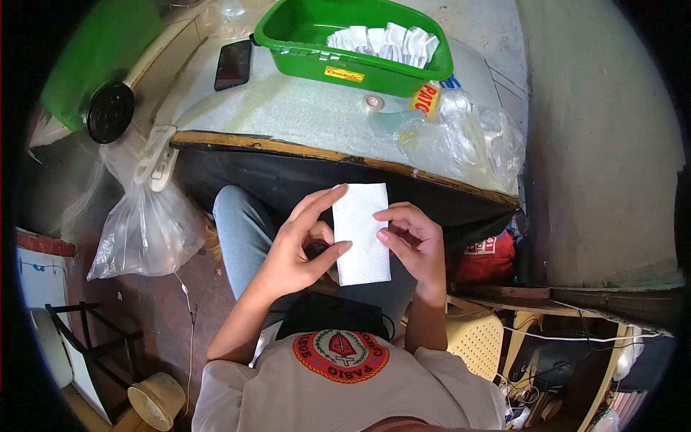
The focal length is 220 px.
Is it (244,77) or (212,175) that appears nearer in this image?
(244,77)

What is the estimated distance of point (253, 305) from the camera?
252 mm

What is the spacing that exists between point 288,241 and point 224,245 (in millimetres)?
318

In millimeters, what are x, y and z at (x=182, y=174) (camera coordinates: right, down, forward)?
(-467, -126, 451)

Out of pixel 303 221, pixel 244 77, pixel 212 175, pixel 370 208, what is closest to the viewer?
pixel 303 221

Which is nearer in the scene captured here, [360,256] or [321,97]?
[360,256]

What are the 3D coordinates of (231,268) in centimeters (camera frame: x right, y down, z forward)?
(-28.8, 11.0, 44.9)

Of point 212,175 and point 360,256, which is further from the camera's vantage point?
point 212,175

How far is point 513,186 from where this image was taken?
43.2cm

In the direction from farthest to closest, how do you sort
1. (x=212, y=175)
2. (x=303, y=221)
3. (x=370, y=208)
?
(x=212, y=175)
(x=370, y=208)
(x=303, y=221)

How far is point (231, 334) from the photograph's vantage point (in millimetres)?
259

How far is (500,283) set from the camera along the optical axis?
1.030 metres

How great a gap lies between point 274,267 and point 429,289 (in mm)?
216

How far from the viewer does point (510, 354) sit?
60.6 centimetres

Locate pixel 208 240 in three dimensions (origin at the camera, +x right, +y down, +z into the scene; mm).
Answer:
(-716, 94, 904)

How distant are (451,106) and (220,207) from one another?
1.970ft

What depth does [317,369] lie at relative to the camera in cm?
23.0

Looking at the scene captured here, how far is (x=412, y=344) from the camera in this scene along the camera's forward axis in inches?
14.19

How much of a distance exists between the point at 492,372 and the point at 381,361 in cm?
60.2

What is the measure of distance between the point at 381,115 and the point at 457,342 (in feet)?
2.022

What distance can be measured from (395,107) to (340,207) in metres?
0.285

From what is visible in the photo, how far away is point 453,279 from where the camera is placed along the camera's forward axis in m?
1.169

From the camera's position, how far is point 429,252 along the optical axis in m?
0.272
